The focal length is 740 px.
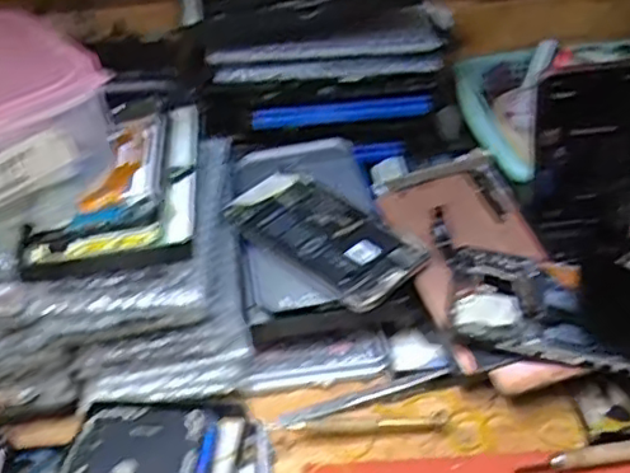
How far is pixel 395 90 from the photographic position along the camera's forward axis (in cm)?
57.1

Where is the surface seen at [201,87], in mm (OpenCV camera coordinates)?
(-86, -113, 557)

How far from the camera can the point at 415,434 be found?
442 millimetres

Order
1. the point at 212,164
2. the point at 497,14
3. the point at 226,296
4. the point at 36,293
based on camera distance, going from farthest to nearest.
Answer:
1. the point at 497,14
2. the point at 212,164
3. the point at 226,296
4. the point at 36,293

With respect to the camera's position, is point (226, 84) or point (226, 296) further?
point (226, 84)

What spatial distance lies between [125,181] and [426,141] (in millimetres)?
286

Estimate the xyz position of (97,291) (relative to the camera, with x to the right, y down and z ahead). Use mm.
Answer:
(-120, 30, 407)

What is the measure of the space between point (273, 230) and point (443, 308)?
129mm

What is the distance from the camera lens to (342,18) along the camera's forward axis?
52.6cm

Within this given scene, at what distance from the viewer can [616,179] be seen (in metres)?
0.512

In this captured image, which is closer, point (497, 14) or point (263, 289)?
point (263, 289)

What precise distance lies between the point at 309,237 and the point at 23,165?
193 millimetres

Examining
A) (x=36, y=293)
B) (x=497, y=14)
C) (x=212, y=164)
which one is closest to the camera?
(x=36, y=293)

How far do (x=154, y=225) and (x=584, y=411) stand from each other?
28.1cm

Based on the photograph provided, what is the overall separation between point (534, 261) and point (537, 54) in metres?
0.228

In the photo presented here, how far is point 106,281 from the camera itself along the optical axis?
405 millimetres

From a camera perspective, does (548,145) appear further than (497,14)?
No

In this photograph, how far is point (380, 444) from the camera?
438 mm

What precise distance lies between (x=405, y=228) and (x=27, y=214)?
9.39 inches

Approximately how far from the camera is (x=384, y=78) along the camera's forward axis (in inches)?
22.28

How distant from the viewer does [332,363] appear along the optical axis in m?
0.475

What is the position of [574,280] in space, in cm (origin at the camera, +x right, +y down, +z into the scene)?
(15.9, 2.7, 44.9)

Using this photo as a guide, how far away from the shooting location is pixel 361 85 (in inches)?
22.37
